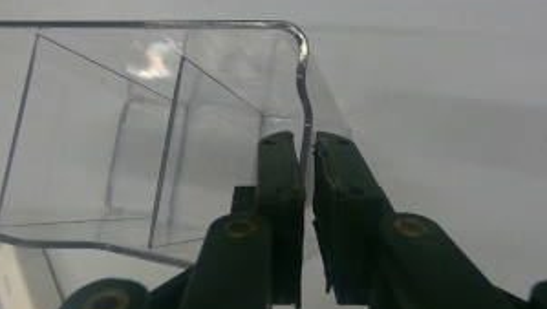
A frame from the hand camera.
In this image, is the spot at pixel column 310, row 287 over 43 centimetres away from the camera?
no
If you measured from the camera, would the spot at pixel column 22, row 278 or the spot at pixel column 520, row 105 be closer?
spot at pixel column 520, row 105
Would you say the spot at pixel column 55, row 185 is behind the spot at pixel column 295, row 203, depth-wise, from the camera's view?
yes
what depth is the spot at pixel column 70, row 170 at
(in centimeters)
22.6
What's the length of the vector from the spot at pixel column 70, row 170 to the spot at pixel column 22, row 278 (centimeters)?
6.0
